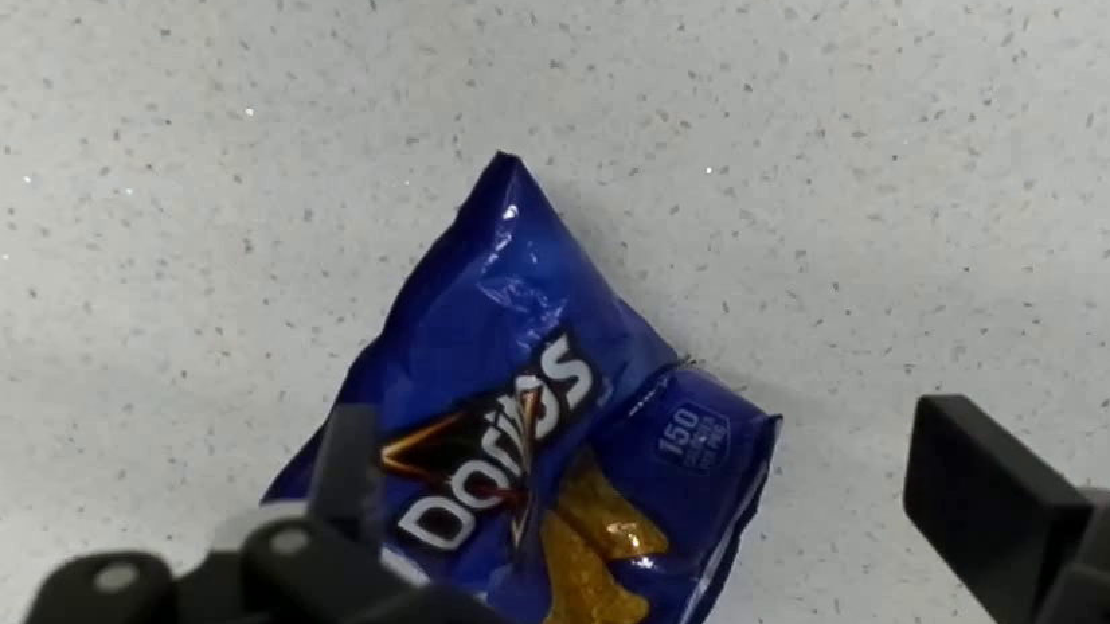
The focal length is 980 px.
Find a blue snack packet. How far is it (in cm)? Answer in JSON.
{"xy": [574, 456], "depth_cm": 24.4}
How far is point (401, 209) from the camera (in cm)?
28.1
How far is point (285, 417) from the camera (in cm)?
30.6
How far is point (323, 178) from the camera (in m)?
0.277
